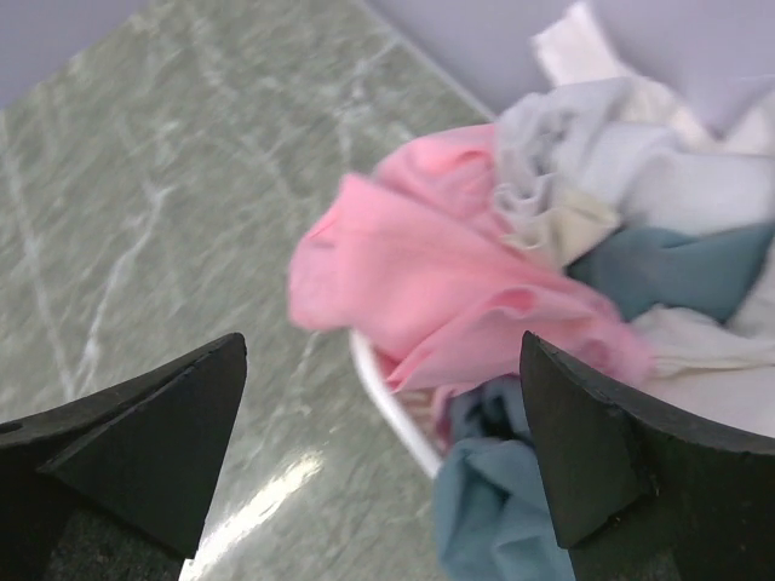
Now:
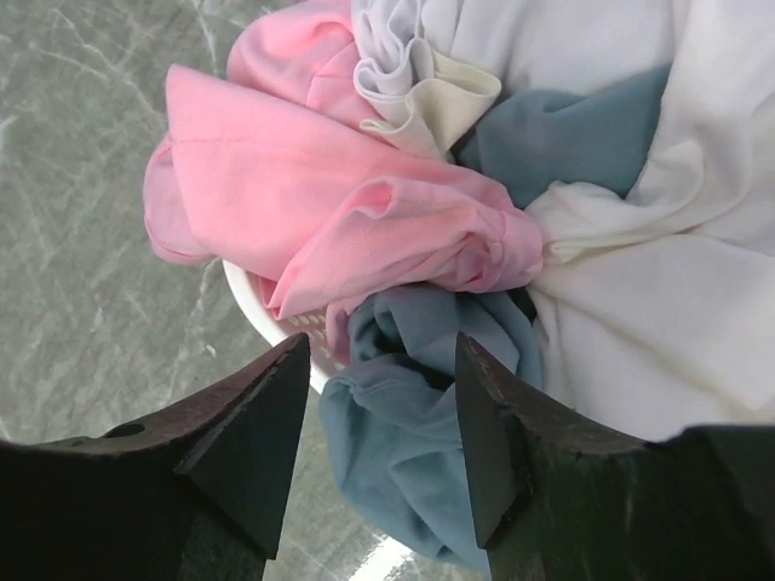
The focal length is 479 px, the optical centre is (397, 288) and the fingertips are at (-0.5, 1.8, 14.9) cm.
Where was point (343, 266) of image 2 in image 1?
[474, 354]
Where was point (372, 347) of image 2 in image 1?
[479, 429]
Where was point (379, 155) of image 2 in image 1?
[512, 265]
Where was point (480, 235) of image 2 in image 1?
[602, 344]
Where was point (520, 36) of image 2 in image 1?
[639, 183]
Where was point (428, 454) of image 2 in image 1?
[533, 538]
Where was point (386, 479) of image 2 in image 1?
[486, 559]
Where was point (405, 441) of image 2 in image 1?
[513, 522]
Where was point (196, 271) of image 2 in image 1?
[303, 337]
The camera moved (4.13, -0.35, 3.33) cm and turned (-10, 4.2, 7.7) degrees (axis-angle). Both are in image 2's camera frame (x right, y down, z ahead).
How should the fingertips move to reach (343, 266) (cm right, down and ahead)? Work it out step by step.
Match in image 1: (474, 354)
Lens distortion: small
With the camera's turn undone = (474, 354) rotated by (10, -4.2, -7.7) degrees = (440, 262)
Shift in x = 440 - 343 = 97 px
Pixels from centre = 440 - 397 = 43 px
Depth = (focal length * move right - pixels from centre * move ahead) / shift = (479 * 4.13 - 43 * 3.33) / 97 = (1978.27 - 143.19) / 97 = 1835.08 / 97 = 18.9 cm
Right of the camera = (x - centre x) * depth / focal length = (343 - 397) * 18.9 / 479 = -2.1 cm
Down from the camera = (y - centre y) * depth / focal length = (266 - 288) * 18.9 / 479 = -0.9 cm
From the fingertips = (right, down, depth) - fingertips = (-2.1, -0.9, 18.9) - (-0.5, 1.8, 14.9) = (-1.6, -2.7, 4.0) cm
If I closed now, would that point be between the fingertips? no
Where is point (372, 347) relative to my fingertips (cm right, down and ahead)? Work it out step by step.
Match in image 1: (479, 429)
Lens distortion: small
With the camera's turn undone = (479, 429) rotated by (10, -4.2, -7.7) degrees = (453, 332)
Shift in x = 453 - 372 = 81 px
Pixels from centre = 453 - 397 = 56 px
Depth = (focal length * move right - pixels from centre * move ahead) / shift = (479 * 4.13 - 56 * 3.33) / 81 = (1978.27 - 186.48) / 81 = 1791.79 / 81 = 22.1 cm
Right of the camera = (x - centre x) * depth / focal length = (372 - 397) * 22.1 / 479 = -1.2 cm
Down from the camera = (y - centre y) * depth / focal length = (347 - 288) * 22.1 / 479 = 2.7 cm
From the fingertips = (right, down, depth) - fingertips = (-1.2, 2.7, 22.1) - (-0.5, 1.8, 14.9) = (-0.7, 0.9, 7.2) cm
If I closed now, would that point be between the fingertips? no
